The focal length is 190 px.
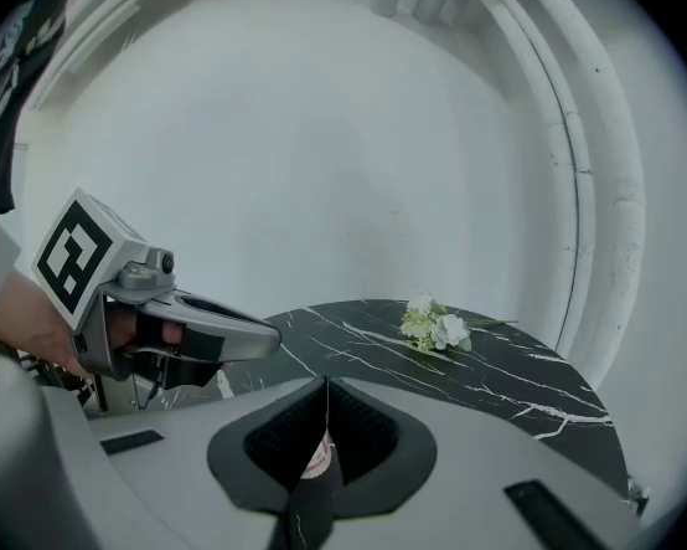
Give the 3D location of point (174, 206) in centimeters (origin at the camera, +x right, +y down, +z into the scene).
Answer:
(-64.4, -27.8, 54.7)

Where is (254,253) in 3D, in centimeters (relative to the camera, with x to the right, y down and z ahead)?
(-30.3, -7.6, 60.3)

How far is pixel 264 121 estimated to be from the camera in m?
0.51

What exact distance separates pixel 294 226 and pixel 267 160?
0.24 meters

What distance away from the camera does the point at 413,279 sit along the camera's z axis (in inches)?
24.86

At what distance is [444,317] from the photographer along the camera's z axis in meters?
0.31

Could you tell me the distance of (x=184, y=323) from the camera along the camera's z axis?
0.10 metres

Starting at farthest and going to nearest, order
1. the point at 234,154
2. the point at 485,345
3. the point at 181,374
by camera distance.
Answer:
1. the point at 234,154
2. the point at 485,345
3. the point at 181,374

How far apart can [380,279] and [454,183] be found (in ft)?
1.41

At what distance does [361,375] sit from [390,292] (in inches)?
15.54

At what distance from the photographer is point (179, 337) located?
9.5 centimetres

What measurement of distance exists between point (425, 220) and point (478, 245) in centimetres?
22.7

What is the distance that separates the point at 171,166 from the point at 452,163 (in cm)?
103.0

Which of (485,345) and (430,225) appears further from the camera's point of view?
(430,225)

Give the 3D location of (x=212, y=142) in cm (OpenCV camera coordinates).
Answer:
(-45.5, -48.6, 50.8)

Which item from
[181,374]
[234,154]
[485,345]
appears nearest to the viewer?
[181,374]

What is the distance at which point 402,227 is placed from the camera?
60.2 centimetres

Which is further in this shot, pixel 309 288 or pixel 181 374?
pixel 309 288

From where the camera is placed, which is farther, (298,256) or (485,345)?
(298,256)

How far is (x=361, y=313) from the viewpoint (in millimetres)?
530

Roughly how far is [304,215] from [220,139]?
427 millimetres

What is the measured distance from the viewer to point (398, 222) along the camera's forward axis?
59.9 centimetres

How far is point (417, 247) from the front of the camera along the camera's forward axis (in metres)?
0.61
